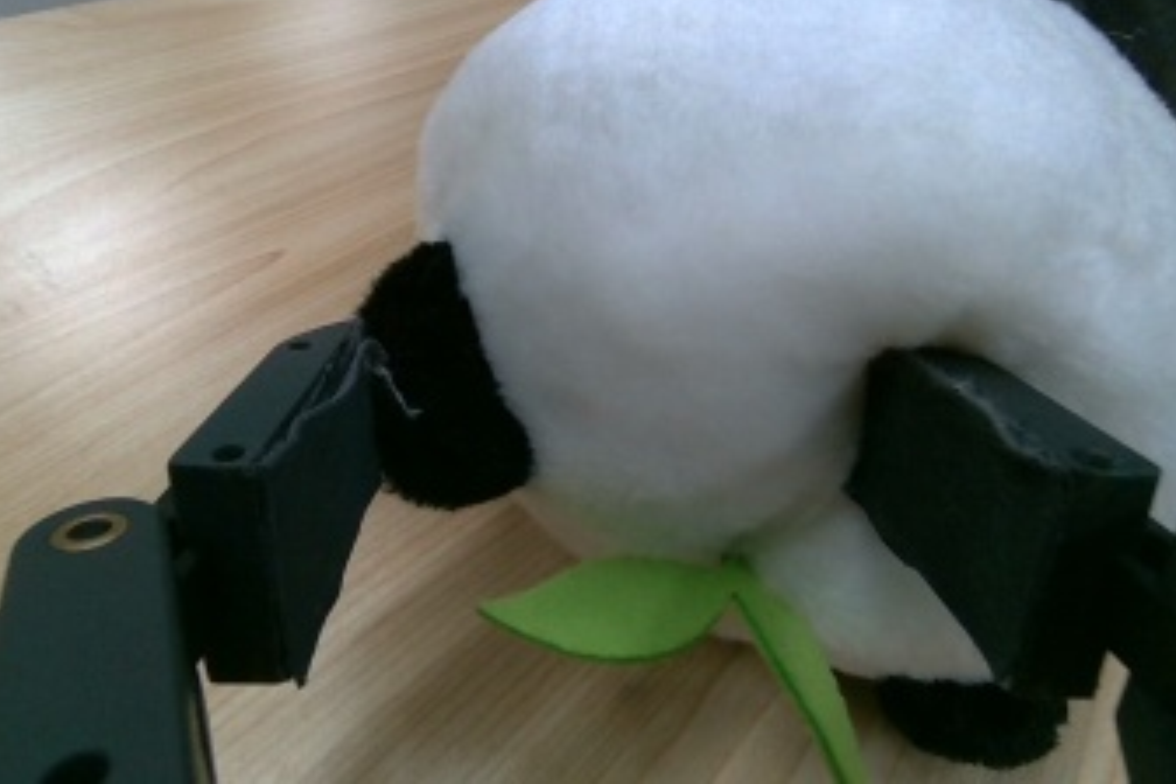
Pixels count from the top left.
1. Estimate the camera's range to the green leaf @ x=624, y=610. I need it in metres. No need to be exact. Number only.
0.11
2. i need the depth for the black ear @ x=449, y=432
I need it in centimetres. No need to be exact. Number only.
10
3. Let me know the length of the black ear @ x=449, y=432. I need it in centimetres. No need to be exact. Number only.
4
